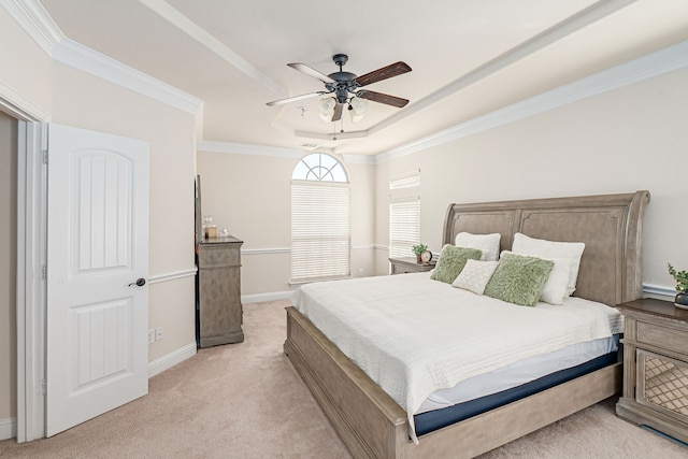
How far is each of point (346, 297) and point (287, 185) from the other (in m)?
3.41

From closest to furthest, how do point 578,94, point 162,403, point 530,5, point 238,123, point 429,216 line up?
point 530,5 → point 162,403 → point 578,94 → point 238,123 → point 429,216

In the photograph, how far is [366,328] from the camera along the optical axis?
215cm

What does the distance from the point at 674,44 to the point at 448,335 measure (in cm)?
275

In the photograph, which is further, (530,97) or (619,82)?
(530,97)

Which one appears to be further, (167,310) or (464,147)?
(464,147)

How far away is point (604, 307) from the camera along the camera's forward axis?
257 cm

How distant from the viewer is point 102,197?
2.44 meters

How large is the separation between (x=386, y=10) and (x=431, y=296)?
7.16 feet

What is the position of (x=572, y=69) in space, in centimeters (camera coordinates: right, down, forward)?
(195, -136, 279)

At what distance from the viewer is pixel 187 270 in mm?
3428

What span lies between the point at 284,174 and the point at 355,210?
1557mm

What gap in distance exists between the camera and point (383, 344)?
191cm

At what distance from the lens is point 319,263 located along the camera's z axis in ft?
20.3

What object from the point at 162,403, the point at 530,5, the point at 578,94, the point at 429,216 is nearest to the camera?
the point at 530,5

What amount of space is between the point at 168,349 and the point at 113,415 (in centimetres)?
79

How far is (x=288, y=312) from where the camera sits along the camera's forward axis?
3391 mm

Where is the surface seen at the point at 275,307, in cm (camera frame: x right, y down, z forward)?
(-108, 125, 521)

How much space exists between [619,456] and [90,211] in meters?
3.81

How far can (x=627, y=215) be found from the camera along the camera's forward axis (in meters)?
2.64

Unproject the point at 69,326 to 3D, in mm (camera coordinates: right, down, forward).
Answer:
(-1903, 670, 2273)

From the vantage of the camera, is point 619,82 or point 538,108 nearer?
point 619,82

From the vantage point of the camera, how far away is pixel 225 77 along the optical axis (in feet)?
9.62
